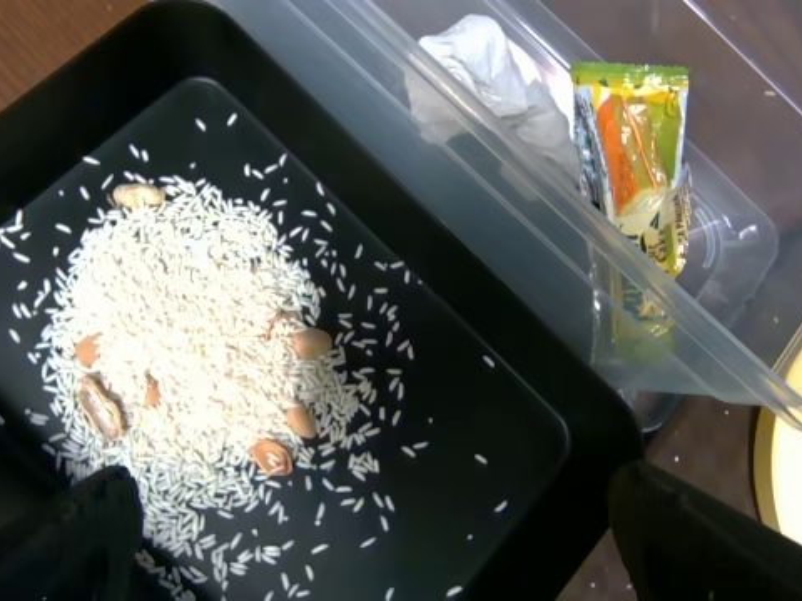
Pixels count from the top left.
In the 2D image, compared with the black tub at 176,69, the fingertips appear lower.
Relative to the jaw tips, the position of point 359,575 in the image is lower.
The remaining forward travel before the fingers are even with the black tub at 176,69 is 18.9 centimeters.
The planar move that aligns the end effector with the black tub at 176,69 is 8.6 centimeters left and 6.0 centimeters up.
